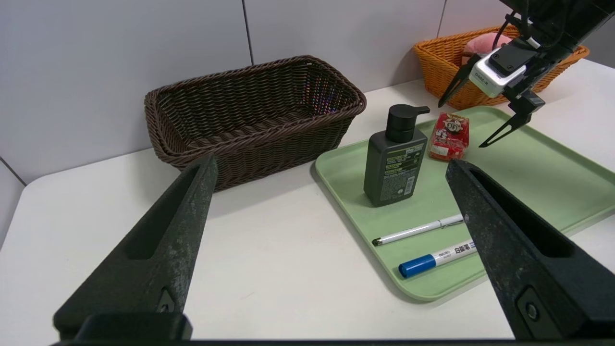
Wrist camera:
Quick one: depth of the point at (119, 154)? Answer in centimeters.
I'd estimate 53.0 cm.
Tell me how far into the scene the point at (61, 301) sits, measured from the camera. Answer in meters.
It's roughly 0.340 m from the lens.
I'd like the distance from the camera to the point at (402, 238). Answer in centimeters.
37.7 cm or so.
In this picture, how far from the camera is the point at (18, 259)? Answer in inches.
Maybe 15.1 in.
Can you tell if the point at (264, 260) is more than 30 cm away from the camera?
yes
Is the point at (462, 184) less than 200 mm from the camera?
yes
